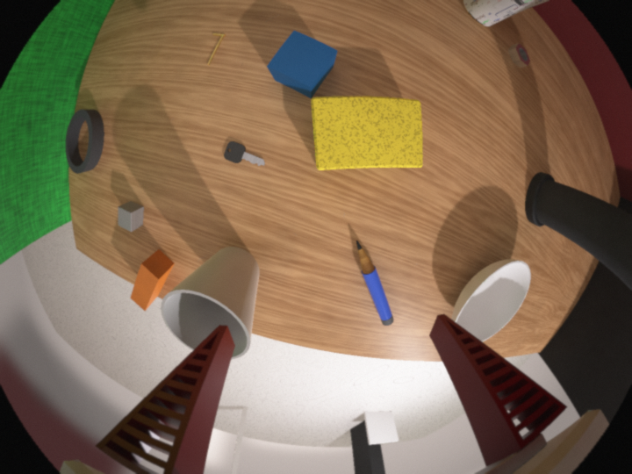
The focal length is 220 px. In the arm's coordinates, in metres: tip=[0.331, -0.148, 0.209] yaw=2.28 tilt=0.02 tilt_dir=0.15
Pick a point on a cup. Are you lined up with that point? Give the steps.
Cup: at (222, 287)
Spot straight below the gripper: (322, 222)
Gap right in the image ≈ -0.087 m
Gap up in the image ≈ -0.023 m
Image right, in the arm's axes = (cos(yaw), sin(yaw)) = (cos(2.28), sin(2.28)) = (-0.651, 0.759)
Image up, in the arm's axes = (-sin(yaw), cos(yaw)) = (-0.759, -0.651)
Move = gap right × image right + gap up × image up = -0.087 × (-0.651, 0.759) + (-0.023) × (-0.759, -0.651) = (0.074, -0.051) m
New position = tip + move = (0.331, -0.148) + (0.074, -0.051) = (0.405, -0.199) m
Length of the move = √(0.074² + (-0.051)²) = 0.090 m
Lined up (within 0.02 m)? 0.090 ≥ 0.02, so no
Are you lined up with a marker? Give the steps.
Marker: at (375, 287)
Spot straight below the gripper: (322, 222)
Gap right in the image ≈ 0.063 m
Gap up in the image ≈ -0.077 m
Image right, in the arm's axes = (cos(yaw), sin(yaw)) = (cos(2.28), sin(2.28)) = (-0.651, 0.759)
Image up, in the arm's axes = (-sin(yaw), cos(yaw)) = (-0.759, -0.651)
Move = gap right × image right + gap up × image up = 0.063 × (-0.651, 0.759) + (-0.077) × (-0.759, -0.651) = (0.017, 0.098) m
New position = tip + move = (0.331, -0.148) + (0.017, 0.098) = (0.348, -0.050) m
Length of the move = √(0.017² + 0.098²) = 0.099 m
Lined up (within 0.02 m)? 0.099 ≥ 0.02, so no
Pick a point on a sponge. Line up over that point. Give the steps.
Sponge: at (367, 132)
Spot straight below the gripper: (322, 222)
Gap right in the image ≈ 0.038 m
Gap up in the image ≈ 0.095 m
Image right, in the arm's axes = (cos(yaw), sin(yaw)) = (cos(2.28), sin(2.28)) = (-0.651, 0.759)
Image up, in the arm's axes = (-sin(yaw), cos(yaw)) = (-0.759, -0.651)
Move = gap right × image right + gap up × image up = 0.038 × (-0.651, 0.759) + 0.095 × (-0.759, -0.651) = (-0.097, -0.033) m
New position = tip + move = (0.331, -0.148) + (-0.097, -0.033) = (0.234, -0.181) m
Length of the move = √((-0.097)² + (-0.033)²) = 0.102 m
Lined up before moving (within 0.02 m)? 0.102 ≥ 0.02, so no
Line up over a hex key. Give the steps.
Hex key: at (217, 46)
Spot straight below the gripper: (322, 222)
Gap right in the image ≈ -0.110 m
Gap up in the image ≈ 0.209 m
Image right, in the arm's axes = (cos(yaw), sin(yaw)) = (cos(2.28), sin(2.28)) = (-0.651, 0.759)
Image up, in the arm's axes = (-sin(yaw), cos(yaw)) = (-0.759, -0.651)
Move = gap right × image right + gap up × image up = -0.110 × (-0.651, 0.759) + 0.209 × (-0.759, -0.651) = (-0.087, -0.220) m
New position = tip + move = (0.331, -0.148) + (-0.087, -0.220) = (0.244, -0.368) m
Length of the move = √((-0.087)² + (-0.220)²) = 0.237 m
Lined up before moving (within 0.02 m)? 0.237 ≥ 0.02, so no
